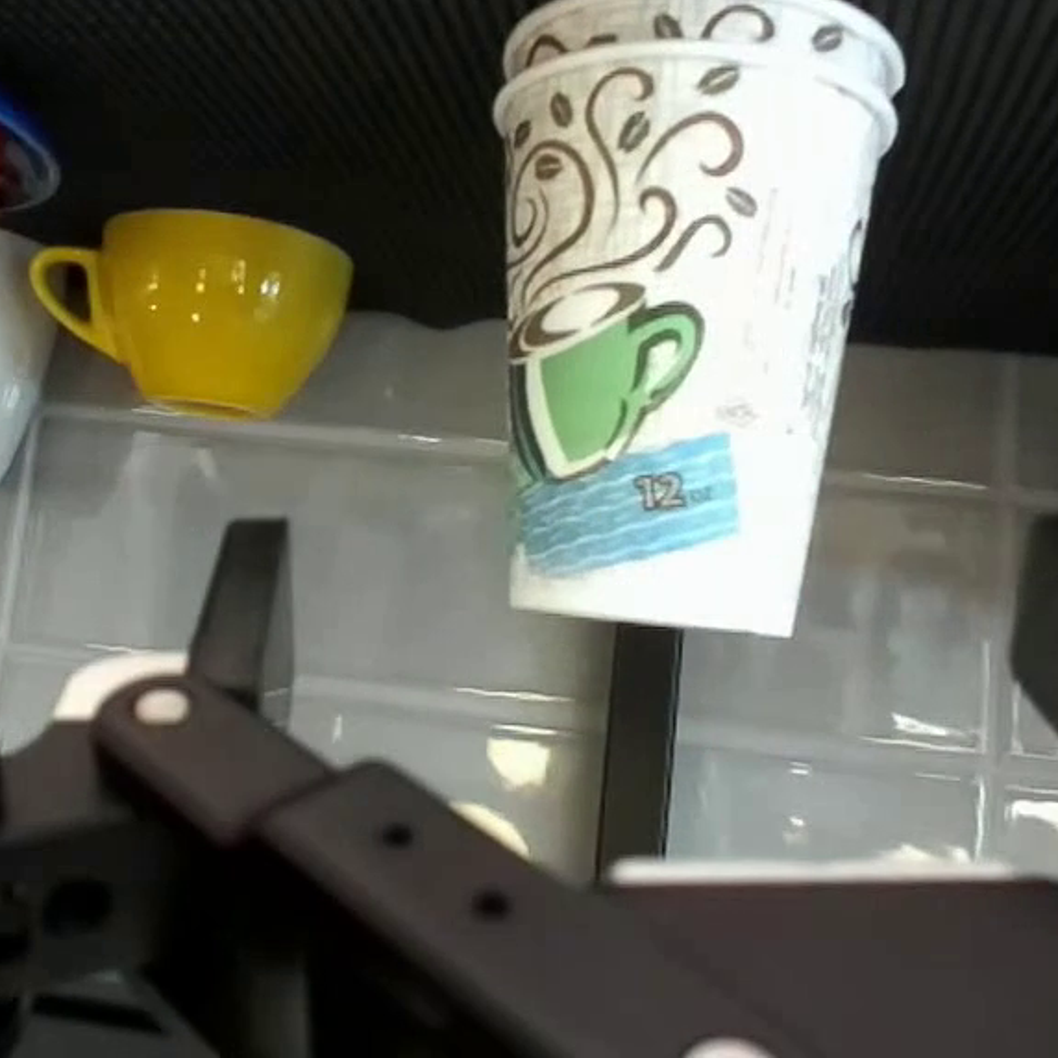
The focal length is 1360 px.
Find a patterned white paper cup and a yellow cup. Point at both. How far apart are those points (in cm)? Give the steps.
Patterned white paper cup: pixel (731, 10), depth ≈ 26.4 cm
Yellow cup: pixel (213, 283), depth ≈ 46.9 cm
Offset across the image ≈ 13.5 cm
Depth offset = 46.9 − 26.4 = 20.5 cm
Straight-line distance = √(offset across the image² + depth offset²) = √(13.5² + 20.5²) = 24.5 cm
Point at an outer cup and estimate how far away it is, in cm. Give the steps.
Position in the image: (688, 148)
Edge pixels: (649, 620), (702, 45)
Apparent size = √((702 − 649)² + (620 − 45)²) = 577 px
True size ≈ 11.4 cm
Distance from the camera = focal length × true size ÷ apparent size = 1360 × 11.4 ÷ 577 = 26.9 cm
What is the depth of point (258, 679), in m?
0.13
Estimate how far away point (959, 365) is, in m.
0.53
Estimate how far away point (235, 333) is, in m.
0.47
